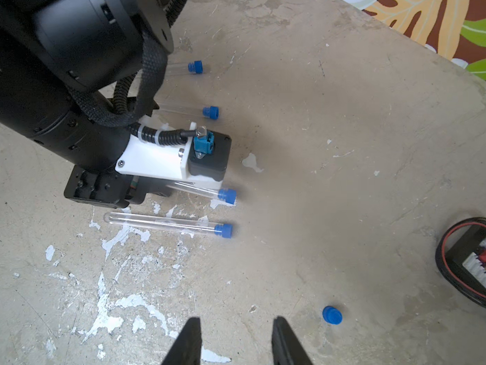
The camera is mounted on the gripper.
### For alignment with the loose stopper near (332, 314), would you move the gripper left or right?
right

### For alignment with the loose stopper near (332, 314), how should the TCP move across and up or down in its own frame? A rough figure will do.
right 4 inches and down 5 inches

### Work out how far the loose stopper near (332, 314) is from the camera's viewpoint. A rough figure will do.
10 inches

